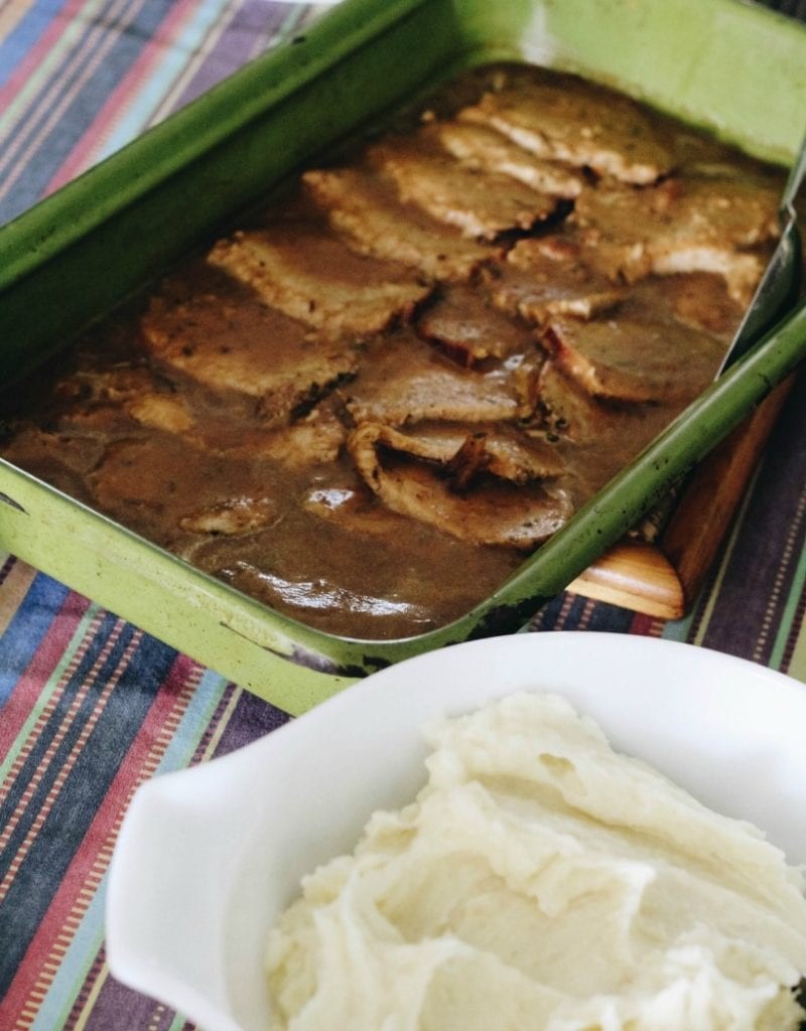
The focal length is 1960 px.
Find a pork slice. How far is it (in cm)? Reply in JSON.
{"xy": [321, 278], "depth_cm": 83.7}
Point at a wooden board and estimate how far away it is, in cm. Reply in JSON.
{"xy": [684, 528], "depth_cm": 74.0}
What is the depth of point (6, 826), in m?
0.67
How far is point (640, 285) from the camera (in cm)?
86.3
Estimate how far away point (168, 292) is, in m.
0.83
